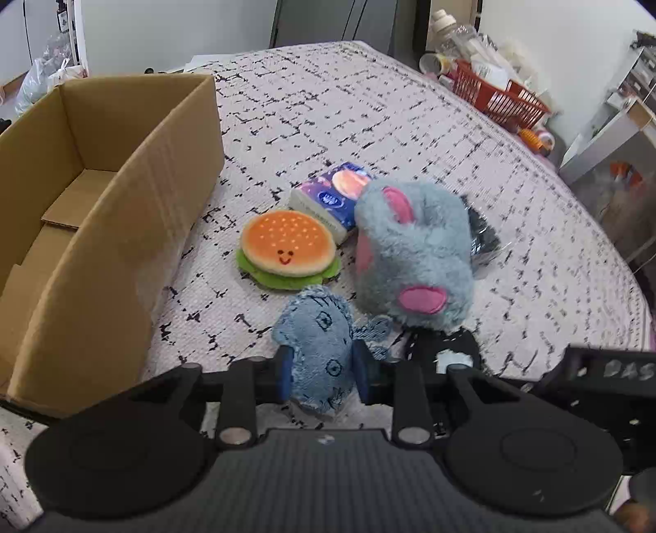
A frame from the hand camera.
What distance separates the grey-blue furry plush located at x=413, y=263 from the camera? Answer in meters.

The grey-blue furry plush located at x=413, y=263 sits about 0.146 m away.

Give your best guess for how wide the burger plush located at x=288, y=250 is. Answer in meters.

I'd put it at 0.057 m.

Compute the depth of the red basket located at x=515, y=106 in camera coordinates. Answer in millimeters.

Close to 414 mm.

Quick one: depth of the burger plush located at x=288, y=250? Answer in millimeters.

It's roughly 173 mm from the lens.

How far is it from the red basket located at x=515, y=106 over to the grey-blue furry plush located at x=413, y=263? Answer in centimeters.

About 50.6 cm.

